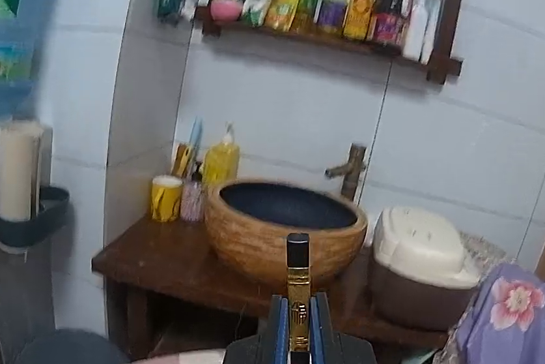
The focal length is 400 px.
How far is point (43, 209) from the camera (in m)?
0.681
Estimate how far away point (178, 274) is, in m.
0.809
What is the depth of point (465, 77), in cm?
107.7
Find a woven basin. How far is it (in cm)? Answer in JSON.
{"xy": [234, 215], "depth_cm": 80.4}
